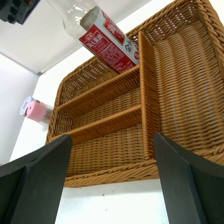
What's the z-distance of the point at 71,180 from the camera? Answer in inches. 12.4
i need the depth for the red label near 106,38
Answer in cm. 28.9
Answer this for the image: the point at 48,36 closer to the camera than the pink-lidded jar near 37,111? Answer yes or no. no
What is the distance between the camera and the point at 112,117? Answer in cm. 31.6
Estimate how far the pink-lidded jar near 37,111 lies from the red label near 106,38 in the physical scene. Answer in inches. 10.8
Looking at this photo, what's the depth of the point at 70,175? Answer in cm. 40.5
